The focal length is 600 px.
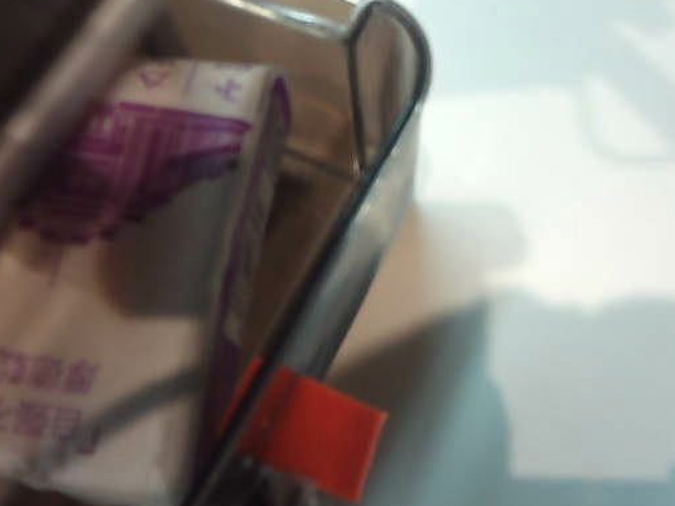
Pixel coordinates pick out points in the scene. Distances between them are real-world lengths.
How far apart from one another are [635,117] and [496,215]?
0.234 ft

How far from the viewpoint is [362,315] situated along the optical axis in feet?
0.734

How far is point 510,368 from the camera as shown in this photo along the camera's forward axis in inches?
8.33

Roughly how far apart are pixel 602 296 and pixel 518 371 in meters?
0.042

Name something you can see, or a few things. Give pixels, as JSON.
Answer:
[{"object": "red-orange handle", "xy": [320, 426]}]

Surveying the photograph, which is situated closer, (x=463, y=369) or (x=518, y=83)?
(x=463, y=369)

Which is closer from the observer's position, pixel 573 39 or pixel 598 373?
pixel 598 373

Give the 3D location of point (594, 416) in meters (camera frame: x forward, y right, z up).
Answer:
(0.203, 0.086, -0.055)

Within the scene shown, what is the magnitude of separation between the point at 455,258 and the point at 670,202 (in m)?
0.084

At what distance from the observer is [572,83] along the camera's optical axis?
0.834 ft

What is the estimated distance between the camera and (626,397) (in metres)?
0.204

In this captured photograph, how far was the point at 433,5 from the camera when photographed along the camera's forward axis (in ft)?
0.911

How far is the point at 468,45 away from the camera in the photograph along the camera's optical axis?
26.7 cm

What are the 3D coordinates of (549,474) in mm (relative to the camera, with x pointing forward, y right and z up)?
(197, 69, -73)

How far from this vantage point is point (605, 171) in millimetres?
237

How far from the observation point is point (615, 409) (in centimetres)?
20.3

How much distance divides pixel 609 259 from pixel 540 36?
0.106 meters
